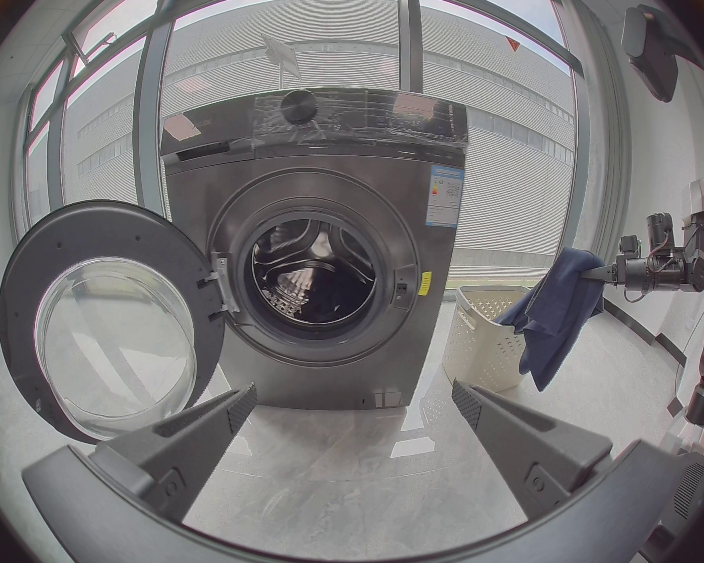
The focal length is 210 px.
Along the viewing direction, how far away is the point at x=227, y=250? Roughly 38.2 cm.
Estimate how far from the lens the point at x=498, y=177 is. The point at x=498, y=177 sits about 103.8 cm away.
The point at x=205, y=296 vs the point at x=523, y=252: is the first one nearer the camera? Reply YES or NO. YES
Estimate, in the real 3D scene, the distance from the point at x=237, y=352 to the point at x=205, y=296. Around 20.9 cm.
The point at x=237, y=352 or the point at x=186, y=223: which one is nearer the camera? The point at x=186, y=223, it seems.
How much distance lies between the point at x=413, y=99 and the point at x=227, y=250, point to point? ~44.5 cm
